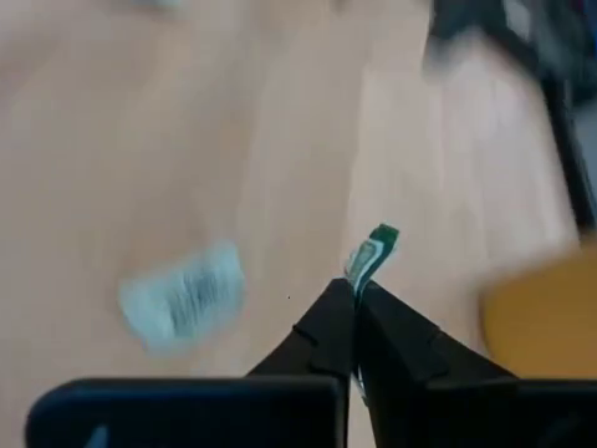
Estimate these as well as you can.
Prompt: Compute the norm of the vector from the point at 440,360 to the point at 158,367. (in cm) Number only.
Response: 13.3

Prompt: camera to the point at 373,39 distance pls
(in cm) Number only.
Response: 35.9

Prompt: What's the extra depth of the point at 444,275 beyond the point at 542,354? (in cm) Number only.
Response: 3.8

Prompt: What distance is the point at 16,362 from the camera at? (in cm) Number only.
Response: 14.1

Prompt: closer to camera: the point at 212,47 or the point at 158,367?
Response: point at 158,367

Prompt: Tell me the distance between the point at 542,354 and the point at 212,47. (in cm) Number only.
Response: 27.8

